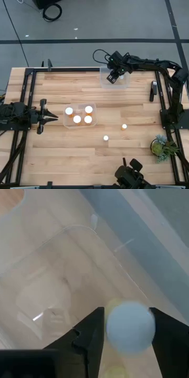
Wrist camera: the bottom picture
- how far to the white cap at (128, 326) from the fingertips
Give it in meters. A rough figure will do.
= 0.02
